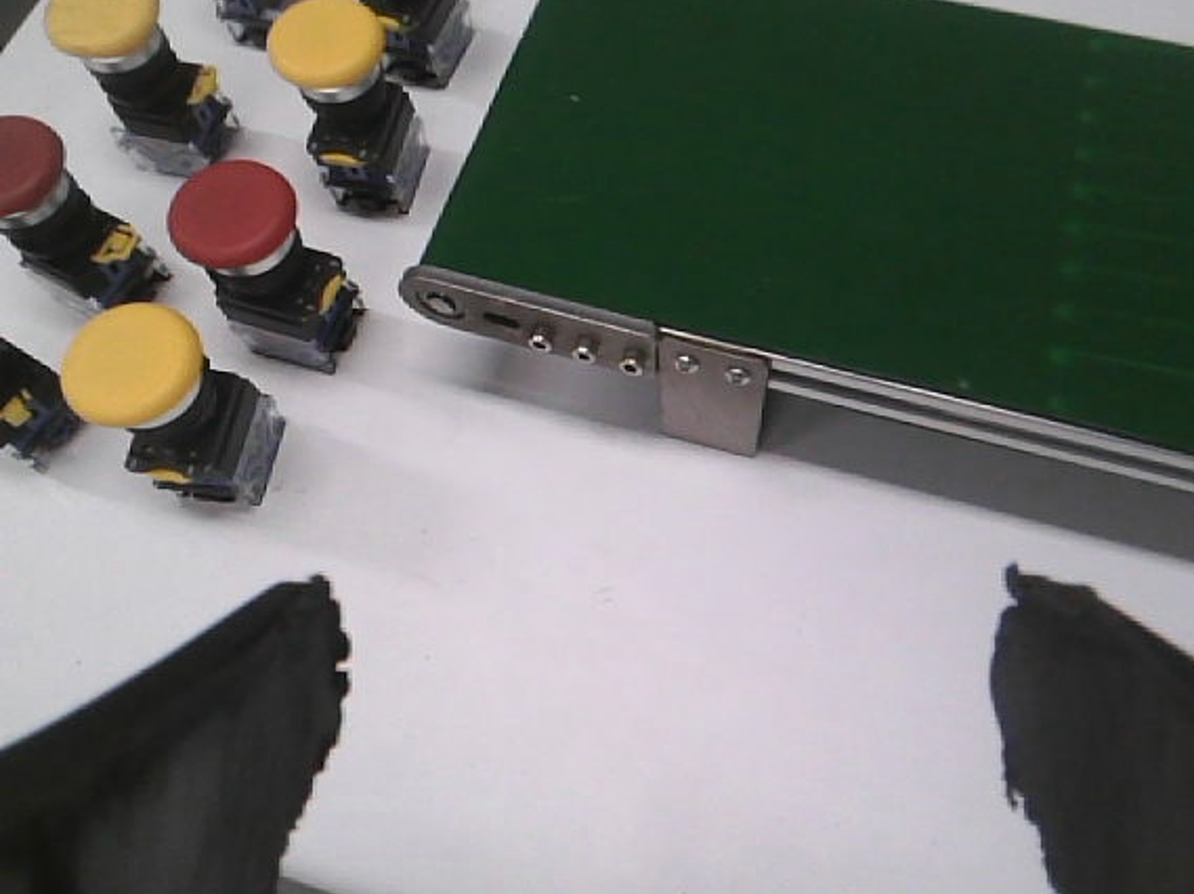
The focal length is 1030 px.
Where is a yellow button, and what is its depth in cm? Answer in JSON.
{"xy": [133, 366], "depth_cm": 29.0}
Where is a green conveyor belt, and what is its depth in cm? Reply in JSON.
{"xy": [1071, 223], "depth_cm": 31.0}
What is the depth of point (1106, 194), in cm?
31.5
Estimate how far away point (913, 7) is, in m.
0.348
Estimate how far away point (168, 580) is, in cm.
33.9
